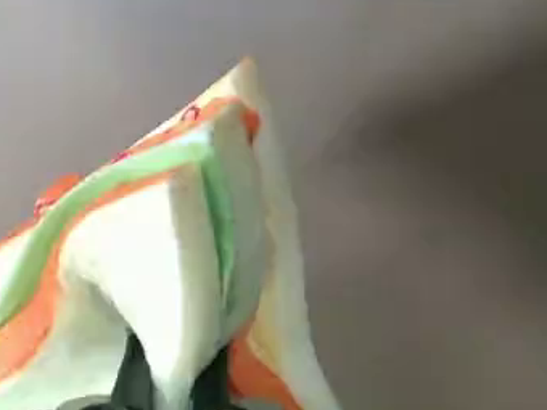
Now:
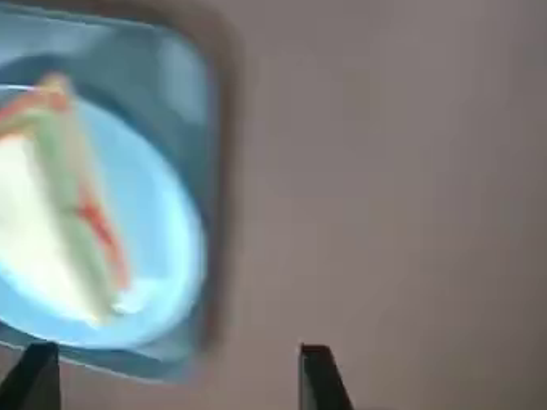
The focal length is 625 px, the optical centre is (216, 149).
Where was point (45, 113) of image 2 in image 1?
out of view
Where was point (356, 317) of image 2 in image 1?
out of view
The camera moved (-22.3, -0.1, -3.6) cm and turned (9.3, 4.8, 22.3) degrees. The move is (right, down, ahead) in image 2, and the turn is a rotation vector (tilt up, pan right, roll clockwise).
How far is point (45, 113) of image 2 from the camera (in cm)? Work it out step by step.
Match in image 1: out of view, so can't triangulate
Estimated depth ≈ 28.5 cm
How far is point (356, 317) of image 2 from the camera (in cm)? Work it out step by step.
Match in image 1: out of view, so can't triangulate
Estimated depth ≈ 37.8 cm
